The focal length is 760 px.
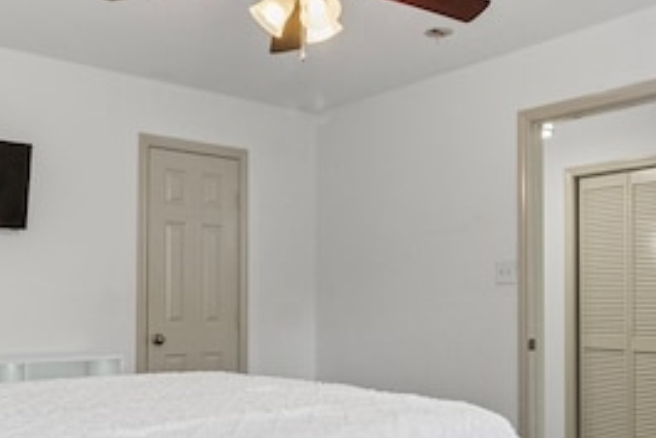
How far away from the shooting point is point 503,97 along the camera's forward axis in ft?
13.7

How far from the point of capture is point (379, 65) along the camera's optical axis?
14.3 feet

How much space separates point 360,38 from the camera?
396 centimetres

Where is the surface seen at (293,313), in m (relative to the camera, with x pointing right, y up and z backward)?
(-0.24, -0.65, -5.16)

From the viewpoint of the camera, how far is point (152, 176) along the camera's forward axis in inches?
180

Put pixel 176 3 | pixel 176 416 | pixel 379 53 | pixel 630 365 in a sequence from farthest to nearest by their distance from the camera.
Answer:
1. pixel 630 365
2. pixel 379 53
3. pixel 176 3
4. pixel 176 416

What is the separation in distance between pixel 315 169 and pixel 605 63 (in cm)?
221

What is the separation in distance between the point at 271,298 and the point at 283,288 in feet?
0.40

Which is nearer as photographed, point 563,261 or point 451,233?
point 451,233

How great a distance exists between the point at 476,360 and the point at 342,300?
117 centimetres

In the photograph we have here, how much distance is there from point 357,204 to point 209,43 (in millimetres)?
1509

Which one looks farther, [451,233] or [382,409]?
[451,233]

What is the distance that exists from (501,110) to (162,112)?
199 centimetres

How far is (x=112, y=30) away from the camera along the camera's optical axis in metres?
3.84

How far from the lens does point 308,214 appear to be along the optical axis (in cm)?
532

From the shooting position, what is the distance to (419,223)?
4.58 meters

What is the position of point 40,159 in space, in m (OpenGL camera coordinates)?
(-1.56, 0.31, -4.19)

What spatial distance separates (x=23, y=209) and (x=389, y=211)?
2.12 m

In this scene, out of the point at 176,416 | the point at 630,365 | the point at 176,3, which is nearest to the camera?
the point at 176,416

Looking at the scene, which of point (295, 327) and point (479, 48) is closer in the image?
point (479, 48)

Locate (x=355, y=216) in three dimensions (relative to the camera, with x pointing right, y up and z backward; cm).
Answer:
(18, 0, -502)

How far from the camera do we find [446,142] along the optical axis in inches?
176

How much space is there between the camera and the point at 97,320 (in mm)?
4284
